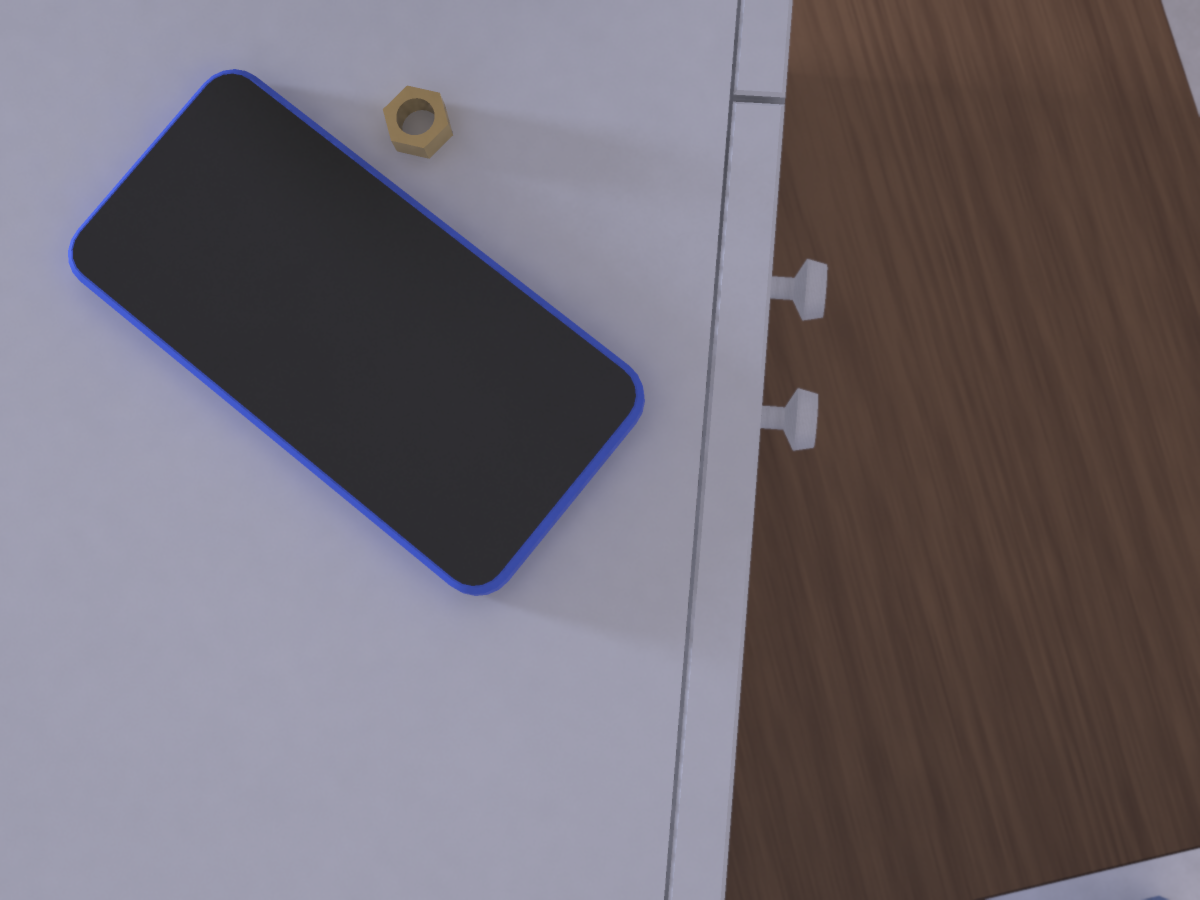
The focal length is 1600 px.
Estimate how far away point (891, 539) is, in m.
0.994
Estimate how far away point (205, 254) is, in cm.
42.6
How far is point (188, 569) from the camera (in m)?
0.420
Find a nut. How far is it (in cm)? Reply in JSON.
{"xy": [410, 105], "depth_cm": 43.3}
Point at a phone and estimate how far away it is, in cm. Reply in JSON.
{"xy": [358, 331], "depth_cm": 41.9}
